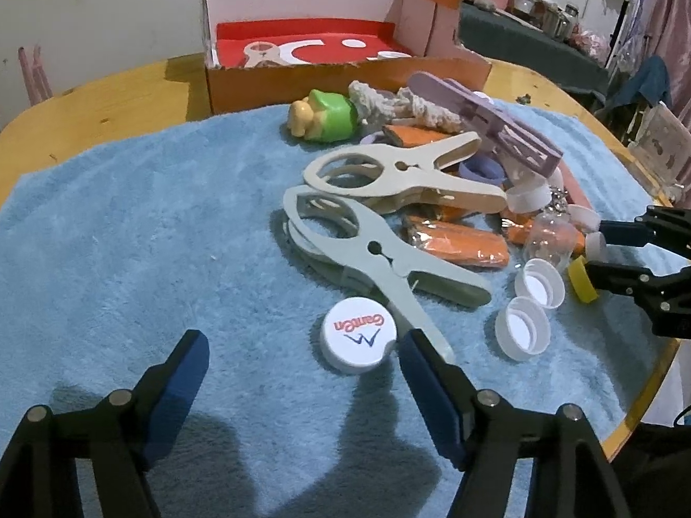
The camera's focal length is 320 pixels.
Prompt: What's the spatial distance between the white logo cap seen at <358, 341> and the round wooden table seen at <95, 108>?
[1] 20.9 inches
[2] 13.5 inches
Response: [2] 13.5 inches

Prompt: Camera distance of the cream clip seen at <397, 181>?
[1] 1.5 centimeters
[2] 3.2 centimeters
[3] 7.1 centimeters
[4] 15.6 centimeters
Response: [4] 15.6 centimeters

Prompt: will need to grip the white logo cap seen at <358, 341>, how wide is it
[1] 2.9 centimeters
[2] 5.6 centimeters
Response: [1] 2.9 centimeters

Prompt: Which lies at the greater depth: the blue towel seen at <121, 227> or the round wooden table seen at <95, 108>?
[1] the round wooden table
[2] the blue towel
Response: [1] the round wooden table

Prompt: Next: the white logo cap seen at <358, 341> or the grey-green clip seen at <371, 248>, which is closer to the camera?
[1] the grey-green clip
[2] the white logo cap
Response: [2] the white logo cap

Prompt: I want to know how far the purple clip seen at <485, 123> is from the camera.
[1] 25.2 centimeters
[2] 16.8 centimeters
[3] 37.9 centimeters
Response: [2] 16.8 centimeters

